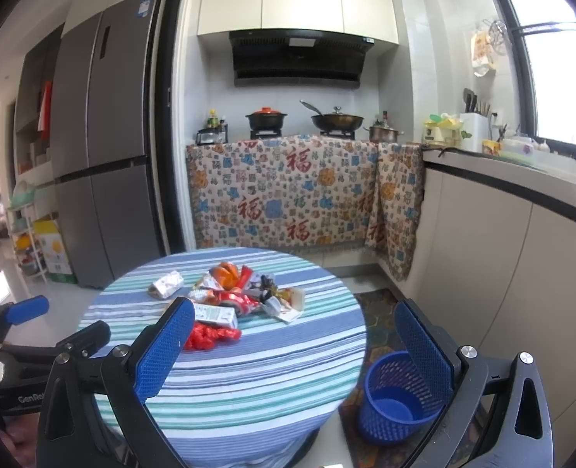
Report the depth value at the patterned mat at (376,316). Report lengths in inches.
42.0 inches

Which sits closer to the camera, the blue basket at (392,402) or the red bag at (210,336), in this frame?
The red bag

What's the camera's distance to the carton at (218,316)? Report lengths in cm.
39.8 centimeters

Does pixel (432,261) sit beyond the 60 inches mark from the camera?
No

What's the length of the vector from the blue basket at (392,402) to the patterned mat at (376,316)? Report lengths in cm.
50.1 centimeters

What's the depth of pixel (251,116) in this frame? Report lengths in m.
1.262 meters

